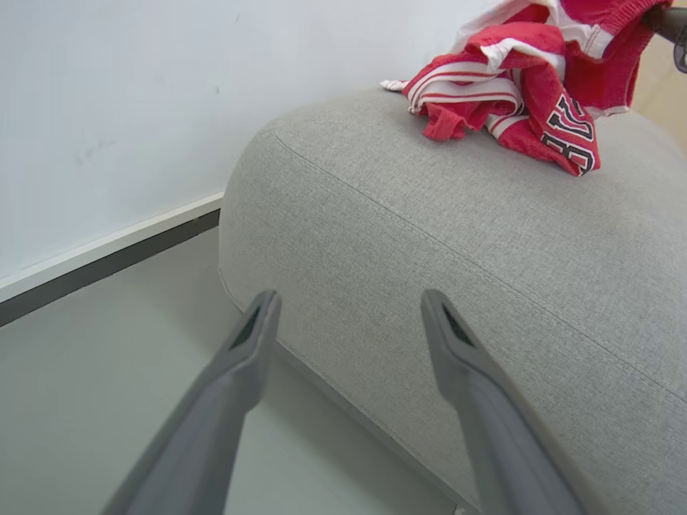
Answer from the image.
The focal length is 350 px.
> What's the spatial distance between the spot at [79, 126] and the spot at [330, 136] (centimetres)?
About 31.7cm, straight-line.
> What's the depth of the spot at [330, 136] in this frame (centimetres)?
34.7cm, roughly.
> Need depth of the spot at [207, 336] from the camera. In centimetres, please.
Its depth is about 53.1cm.
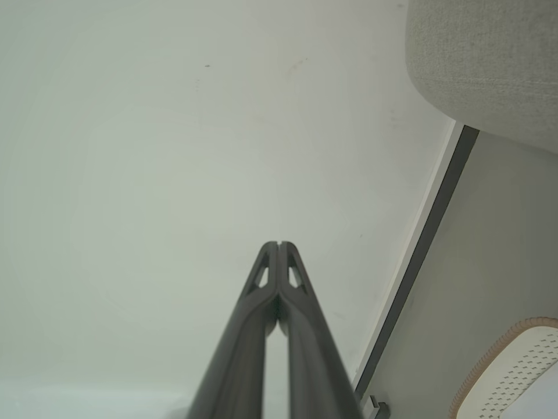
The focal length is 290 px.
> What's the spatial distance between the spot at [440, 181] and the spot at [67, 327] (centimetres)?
About 108.4cm, straight-line.
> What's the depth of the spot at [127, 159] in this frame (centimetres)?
61.2cm, roughly.
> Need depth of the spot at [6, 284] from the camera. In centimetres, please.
Its depth is about 70.6cm.
